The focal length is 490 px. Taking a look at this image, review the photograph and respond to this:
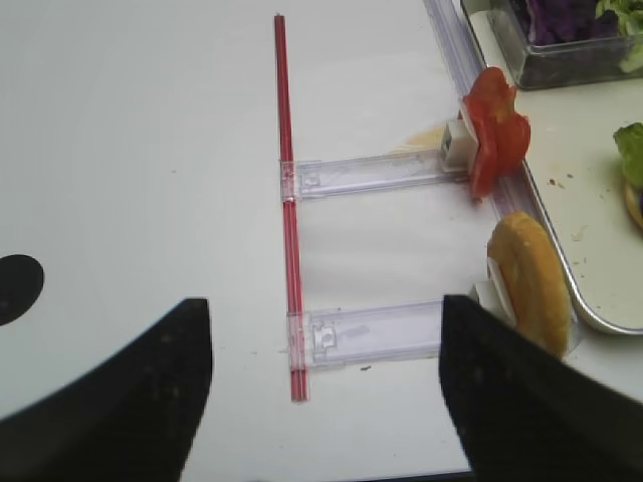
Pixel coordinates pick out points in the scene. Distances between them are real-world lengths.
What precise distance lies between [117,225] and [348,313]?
203 mm

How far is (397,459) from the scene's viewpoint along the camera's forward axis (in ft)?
0.967

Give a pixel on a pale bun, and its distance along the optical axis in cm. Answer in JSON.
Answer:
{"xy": [531, 281], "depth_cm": 26.2}

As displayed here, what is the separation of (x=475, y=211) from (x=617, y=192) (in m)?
0.108

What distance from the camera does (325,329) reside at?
34.1 cm

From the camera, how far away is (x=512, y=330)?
0.097 meters

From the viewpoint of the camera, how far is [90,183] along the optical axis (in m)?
0.429

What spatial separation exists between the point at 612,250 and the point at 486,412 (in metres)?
0.316

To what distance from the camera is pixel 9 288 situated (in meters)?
0.378

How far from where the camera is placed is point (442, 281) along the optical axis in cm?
35.4

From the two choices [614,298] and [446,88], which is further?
[446,88]

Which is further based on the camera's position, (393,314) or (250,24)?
(250,24)

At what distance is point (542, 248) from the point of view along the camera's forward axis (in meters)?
0.258

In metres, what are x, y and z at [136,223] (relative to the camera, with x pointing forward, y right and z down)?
(0.402, -0.151, 0.004)

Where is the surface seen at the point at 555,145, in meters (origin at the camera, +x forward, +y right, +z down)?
(0.409, 0.192, -0.060)

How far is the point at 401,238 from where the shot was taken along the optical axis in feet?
1.232

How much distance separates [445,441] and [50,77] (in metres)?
0.496

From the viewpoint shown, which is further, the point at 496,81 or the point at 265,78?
the point at 265,78
